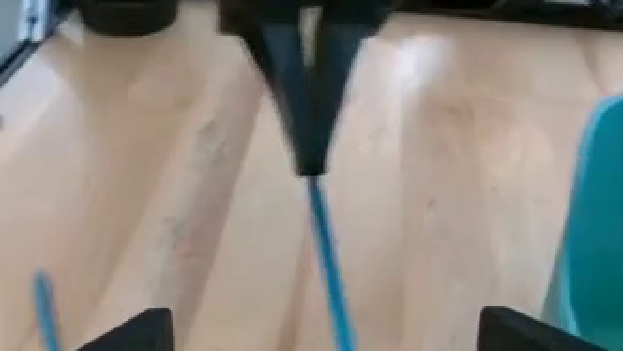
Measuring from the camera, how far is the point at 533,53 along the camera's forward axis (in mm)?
498

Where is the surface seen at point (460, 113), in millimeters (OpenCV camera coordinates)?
(100, -41, 424)

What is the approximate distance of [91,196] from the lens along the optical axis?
334mm

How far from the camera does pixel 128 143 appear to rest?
1.230ft

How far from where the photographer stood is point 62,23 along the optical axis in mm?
498

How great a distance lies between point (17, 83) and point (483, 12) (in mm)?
376

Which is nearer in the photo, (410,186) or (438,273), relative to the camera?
(438,273)

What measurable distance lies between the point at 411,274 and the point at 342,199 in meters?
0.064

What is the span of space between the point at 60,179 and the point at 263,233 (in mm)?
126

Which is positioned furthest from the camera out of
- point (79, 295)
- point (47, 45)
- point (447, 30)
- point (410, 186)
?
point (447, 30)

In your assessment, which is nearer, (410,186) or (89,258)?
(89,258)

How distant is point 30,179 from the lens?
1.124ft

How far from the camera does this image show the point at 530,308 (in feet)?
0.954

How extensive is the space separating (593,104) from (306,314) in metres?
0.282

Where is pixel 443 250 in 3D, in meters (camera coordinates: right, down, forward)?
(0.068, 0.039, 0.318)

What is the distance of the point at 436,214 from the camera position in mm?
340

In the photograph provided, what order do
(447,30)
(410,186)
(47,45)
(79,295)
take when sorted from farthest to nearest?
(447,30), (47,45), (410,186), (79,295)

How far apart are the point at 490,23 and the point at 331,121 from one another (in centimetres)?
34.8

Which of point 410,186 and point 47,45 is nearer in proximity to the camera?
point 410,186

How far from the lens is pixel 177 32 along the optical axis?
0.495 metres

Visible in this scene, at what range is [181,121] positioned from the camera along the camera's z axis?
0.397 metres

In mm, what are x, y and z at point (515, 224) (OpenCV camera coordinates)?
(111, 27, 339)
